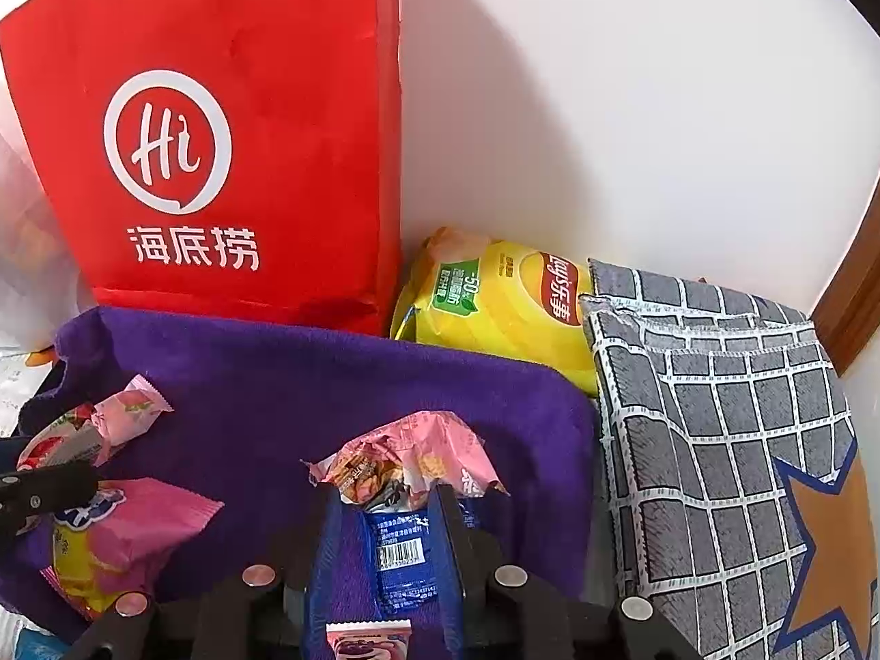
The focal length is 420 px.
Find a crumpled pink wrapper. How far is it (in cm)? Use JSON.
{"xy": [410, 461], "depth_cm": 17.3}
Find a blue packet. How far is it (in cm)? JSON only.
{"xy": [403, 560], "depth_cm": 18.0}
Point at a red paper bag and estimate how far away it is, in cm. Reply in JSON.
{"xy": [238, 129], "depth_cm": 15.4}
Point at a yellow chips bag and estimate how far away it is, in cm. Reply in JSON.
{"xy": [499, 306], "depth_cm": 25.1}
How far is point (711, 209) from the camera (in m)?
0.236
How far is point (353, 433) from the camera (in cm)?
23.6
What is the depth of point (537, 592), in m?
0.068
